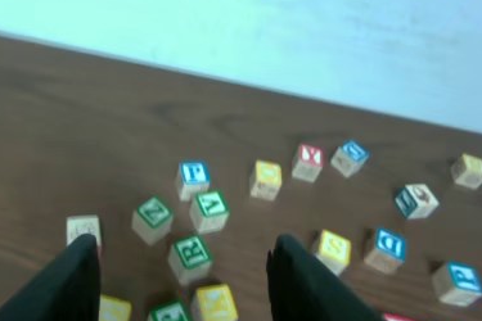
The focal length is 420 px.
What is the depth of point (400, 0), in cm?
54.9
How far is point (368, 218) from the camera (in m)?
0.50
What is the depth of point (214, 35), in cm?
61.1
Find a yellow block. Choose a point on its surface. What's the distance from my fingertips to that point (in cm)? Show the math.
Where the fingertips would meet: pixel (177, 258), depth ≈ 9.5 cm
Yellow block: pixel (217, 304), depth ≈ 35.9 cm
Ahead = object depth − fingertip depth = 35.9 − 9.5 = 26.4 cm
Right of the fingertips ≈ 3.2 cm
Down from the fingertips ≈ 13.4 cm
Total distance = √(ahead² + right² + down²) = √(26.4² + 3.2² + 13.4²) = 29.8 cm
